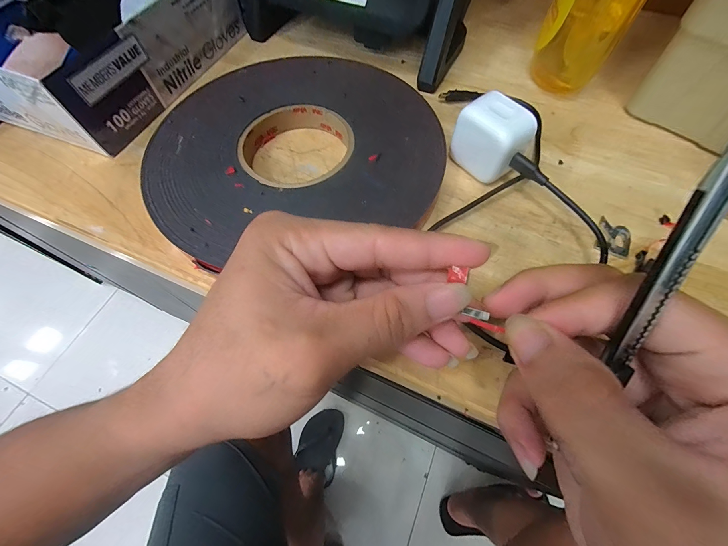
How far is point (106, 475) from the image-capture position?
0.499 feet

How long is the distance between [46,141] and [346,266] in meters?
0.303

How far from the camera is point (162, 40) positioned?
0.244m

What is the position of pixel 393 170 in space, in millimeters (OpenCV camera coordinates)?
(20, -69, 209)

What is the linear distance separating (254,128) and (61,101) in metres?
0.120

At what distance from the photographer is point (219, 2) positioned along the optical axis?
0.917 ft

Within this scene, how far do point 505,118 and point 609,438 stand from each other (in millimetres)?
178

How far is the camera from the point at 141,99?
0.810 feet

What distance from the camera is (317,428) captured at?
909 millimetres

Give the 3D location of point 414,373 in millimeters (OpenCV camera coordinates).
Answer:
(28, 55, 169)

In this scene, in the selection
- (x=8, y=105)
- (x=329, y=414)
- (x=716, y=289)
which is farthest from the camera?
(x=329, y=414)

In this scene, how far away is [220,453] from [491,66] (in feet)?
1.948

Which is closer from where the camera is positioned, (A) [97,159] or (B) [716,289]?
(B) [716,289]

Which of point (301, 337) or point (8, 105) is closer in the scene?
point (301, 337)

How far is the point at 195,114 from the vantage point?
23.7 centimetres

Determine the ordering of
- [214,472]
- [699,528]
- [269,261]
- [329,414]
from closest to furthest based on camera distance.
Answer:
[699,528] → [269,261] → [214,472] → [329,414]

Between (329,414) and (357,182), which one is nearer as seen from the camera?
(357,182)

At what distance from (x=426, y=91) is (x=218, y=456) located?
54.3 centimetres

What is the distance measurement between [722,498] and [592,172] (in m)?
0.217

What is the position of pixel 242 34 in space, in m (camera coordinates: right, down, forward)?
(-0.123, -0.242, 0.315)

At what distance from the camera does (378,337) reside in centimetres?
11.7

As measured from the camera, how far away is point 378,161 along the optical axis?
0.213 m

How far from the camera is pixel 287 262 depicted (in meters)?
0.121
